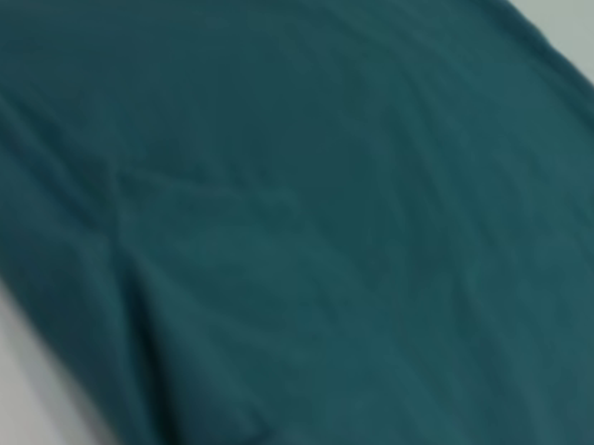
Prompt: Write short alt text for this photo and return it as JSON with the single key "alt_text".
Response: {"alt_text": "Blurry close-up of creased dark teal fabric on a pale surface"}

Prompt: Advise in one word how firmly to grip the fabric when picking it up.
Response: Gently

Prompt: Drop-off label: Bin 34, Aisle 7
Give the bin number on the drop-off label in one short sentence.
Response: The bin number is 34.

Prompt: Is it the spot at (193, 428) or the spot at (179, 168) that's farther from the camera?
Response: It's the spot at (179, 168).

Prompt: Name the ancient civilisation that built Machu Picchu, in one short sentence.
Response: Machu Picchu was built by the Inca.

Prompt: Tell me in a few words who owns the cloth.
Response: Can't tell from the photo.

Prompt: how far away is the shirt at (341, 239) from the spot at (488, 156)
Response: roughly 15.7 cm

